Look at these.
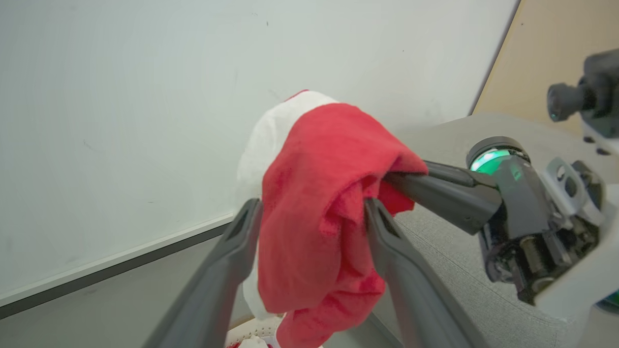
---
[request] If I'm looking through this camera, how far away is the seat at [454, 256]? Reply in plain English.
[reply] The range from the camera to the seat at [454, 256] is 0.410m.
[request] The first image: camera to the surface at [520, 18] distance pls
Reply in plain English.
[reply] The depth at the surface at [520, 18] is 1.088m.
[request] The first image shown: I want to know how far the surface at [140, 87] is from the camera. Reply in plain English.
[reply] The distance between the lens and the surface at [140, 87] is 0.500m.
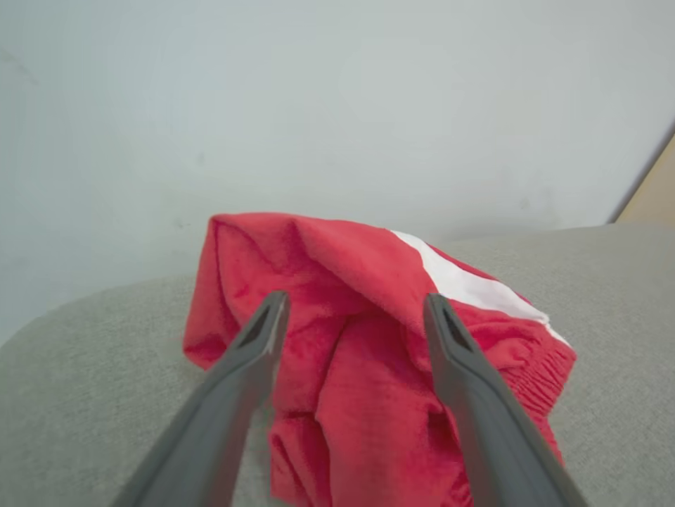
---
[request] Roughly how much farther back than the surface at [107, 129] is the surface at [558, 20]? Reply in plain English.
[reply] The surface at [558, 20] is farther from the camera than the surface at [107, 129] by 0.117m.
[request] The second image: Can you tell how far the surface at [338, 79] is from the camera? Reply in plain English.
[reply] The surface at [338, 79] sits 0.440m from the camera.
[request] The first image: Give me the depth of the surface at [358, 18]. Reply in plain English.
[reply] Looking through the camera, the surface at [358, 18] is about 0.755m away.
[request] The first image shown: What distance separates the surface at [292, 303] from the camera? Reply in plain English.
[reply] Relative to the camera, the surface at [292, 303] sits at a depth of 0.133m.
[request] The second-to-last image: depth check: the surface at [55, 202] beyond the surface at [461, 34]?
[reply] No.
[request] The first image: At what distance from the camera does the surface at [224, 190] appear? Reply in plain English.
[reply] The surface at [224, 190] appears at a camera distance of 0.737m.
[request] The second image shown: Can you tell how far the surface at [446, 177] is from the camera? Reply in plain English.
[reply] The surface at [446, 177] lies at roughly 0.594m from the camera.
